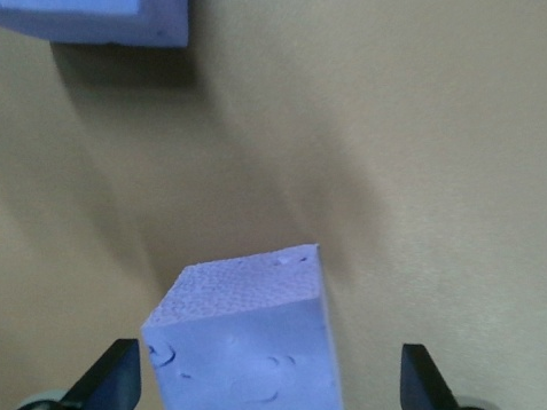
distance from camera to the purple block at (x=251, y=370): 14.7 centimeters
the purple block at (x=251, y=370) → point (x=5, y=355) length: 14.2 centimeters
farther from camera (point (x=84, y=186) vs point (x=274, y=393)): point (x=84, y=186)
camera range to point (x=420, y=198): 19.1 centimeters
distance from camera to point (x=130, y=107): 19.3 centimeters
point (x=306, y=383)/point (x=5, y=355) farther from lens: point (x=5, y=355)
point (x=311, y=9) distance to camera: 18.0 centimeters
